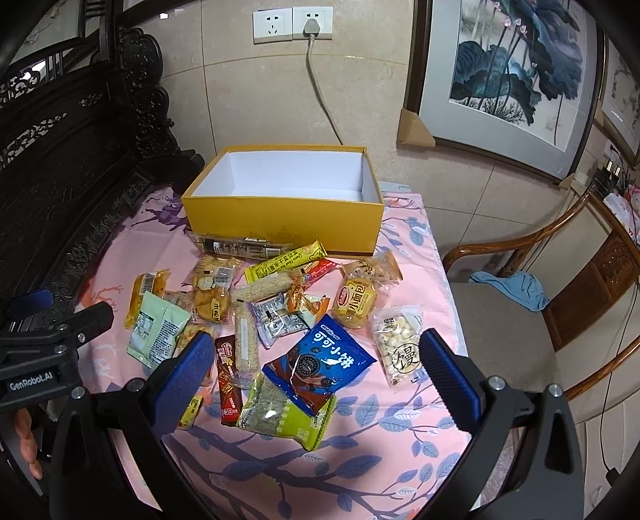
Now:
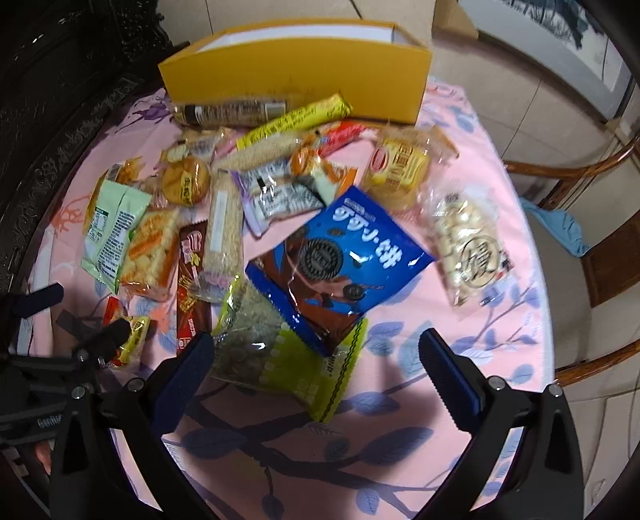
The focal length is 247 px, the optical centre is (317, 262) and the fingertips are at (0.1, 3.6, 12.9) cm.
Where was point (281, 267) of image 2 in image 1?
[285, 370]
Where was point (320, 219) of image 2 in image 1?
[306, 341]
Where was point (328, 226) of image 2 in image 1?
[311, 345]
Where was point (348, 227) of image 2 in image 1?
[323, 345]
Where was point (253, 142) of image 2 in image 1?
[258, 276]
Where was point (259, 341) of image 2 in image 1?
[274, 409]
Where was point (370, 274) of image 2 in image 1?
[335, 372]
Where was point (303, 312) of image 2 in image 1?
[299, 393]
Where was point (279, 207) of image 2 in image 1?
[281, 330]
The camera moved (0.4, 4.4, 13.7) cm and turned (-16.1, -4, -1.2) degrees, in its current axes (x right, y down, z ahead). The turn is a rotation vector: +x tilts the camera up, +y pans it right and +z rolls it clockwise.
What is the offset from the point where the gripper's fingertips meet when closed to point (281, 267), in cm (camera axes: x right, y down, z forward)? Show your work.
In image 1: (285, 370)
Lens distortion: too large to triangulate
Depth by eye ~ 16.4 cm
Right of the camera = (x - centre x) * depth / focal length = (281 - 317) * 16.4 / 247 = -2.4 cm
Down from the camera = (y - centre y) * depth / focal length = (267 - 262) * 16.4 / 247 = 0.3 cm
From the fingertips = (right, down, depth) - fingertips = (-2.4, 0.3, 16.4) - (0.1, 3.6, 12.9) = (-2.5, -3.3, 3.5) cm
Between the fingers? no
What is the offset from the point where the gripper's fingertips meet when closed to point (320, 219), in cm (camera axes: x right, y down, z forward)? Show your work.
In image 1: (306, 341)
Lens distortion: too large to triangulate
Depth by eye ~ 18.2 cm
Right of the camera = (x - centre x) * depth / focal length = (320 - 317) * 18.2 / 247 = 0.2 cm
Down from the camera = (y - centre y) * depth / focal length = (219 - 262) * 18.2 / 247 = -3.2 cm
From the fingertips = (right, down, depth) - fingertips = (0.2, -3.2, 18.2) - (0.1, 3.6, 12.9) = (0.1, -6.8, 5.3) cm
Between the fingers? no
